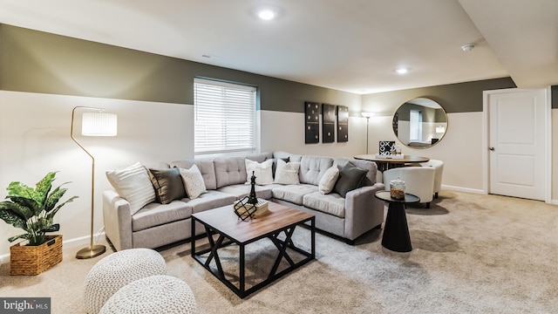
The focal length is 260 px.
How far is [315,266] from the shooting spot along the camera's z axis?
2.46 meters

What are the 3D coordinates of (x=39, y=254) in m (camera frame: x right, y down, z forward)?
(-2.16, 0.88, 2.35)

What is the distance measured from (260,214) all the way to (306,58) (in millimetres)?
2361

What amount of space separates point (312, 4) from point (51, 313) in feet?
10.1

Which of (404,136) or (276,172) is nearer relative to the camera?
(276,172)

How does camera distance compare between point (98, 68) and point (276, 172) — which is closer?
point (98, 68)

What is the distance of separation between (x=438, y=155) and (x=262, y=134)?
405 centimetres

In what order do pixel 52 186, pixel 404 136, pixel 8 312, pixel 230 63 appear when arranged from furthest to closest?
pixel 404 136, pixel 230 63, pixel 52 186, pixel 8 312

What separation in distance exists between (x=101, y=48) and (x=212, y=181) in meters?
2.11

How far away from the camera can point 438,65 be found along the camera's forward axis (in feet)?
13.5

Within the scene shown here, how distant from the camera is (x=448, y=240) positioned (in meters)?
3.06

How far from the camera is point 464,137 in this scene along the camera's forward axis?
18.1 feet

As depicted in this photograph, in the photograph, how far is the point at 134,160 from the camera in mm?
3408

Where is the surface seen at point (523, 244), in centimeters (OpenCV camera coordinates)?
(275, 98, 293)

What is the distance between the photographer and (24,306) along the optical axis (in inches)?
74.4

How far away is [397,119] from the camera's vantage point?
21.3 ft

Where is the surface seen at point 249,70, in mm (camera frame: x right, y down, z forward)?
(-498, -1478, 4441)

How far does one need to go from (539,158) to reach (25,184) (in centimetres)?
764

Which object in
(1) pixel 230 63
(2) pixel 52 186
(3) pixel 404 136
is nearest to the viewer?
(2) pixel 52 186

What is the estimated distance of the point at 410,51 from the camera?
3.42 metres

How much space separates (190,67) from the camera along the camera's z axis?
3879 millimetres

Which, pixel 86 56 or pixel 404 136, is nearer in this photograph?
pixel 86 56

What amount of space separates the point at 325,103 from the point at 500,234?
13.0 feet
